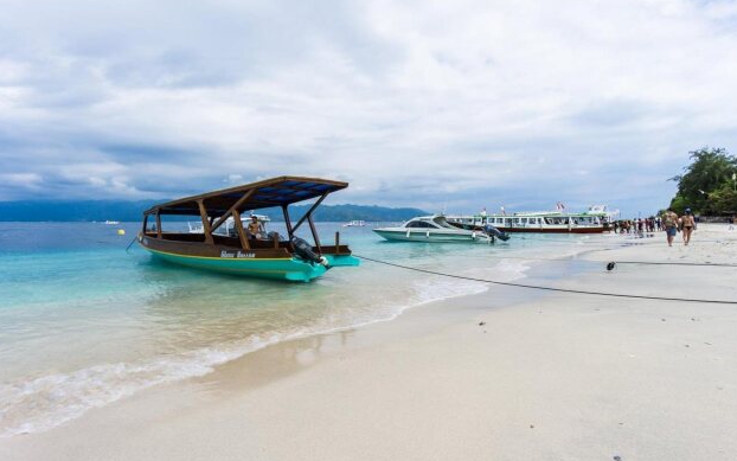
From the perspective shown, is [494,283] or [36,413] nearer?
[36,413]

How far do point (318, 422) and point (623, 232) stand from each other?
5801 cm

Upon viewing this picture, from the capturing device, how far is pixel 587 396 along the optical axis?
364cm

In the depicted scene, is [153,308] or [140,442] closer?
[140,442]

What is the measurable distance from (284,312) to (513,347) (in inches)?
207

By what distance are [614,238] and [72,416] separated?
1729 inches

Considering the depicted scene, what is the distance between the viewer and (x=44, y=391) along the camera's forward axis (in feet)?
15.4

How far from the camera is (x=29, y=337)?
7367 mm

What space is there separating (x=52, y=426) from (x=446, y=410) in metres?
3.63

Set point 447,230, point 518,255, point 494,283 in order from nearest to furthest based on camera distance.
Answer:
point 494,283 < point 518,255 < point 447,230

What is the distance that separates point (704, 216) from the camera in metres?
62.9

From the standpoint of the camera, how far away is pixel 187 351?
6114mm

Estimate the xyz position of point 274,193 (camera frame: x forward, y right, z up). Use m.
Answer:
(14.44, -3.36, 1.31)

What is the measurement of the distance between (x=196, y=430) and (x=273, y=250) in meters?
9.87

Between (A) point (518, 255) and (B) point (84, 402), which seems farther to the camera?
(A) point (518, 255)

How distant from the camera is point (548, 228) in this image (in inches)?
2055

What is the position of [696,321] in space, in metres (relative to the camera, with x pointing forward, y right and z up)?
(6.24, 5.10, -1.42)

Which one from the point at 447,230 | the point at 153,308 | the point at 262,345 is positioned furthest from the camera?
the point at 447,230

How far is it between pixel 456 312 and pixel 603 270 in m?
8.91

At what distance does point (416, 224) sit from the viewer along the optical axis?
3968 cm

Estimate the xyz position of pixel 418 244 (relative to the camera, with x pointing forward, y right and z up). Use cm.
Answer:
(3759, 469, -134)

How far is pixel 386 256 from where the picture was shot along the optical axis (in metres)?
25.7

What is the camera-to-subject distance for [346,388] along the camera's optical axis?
4243mm
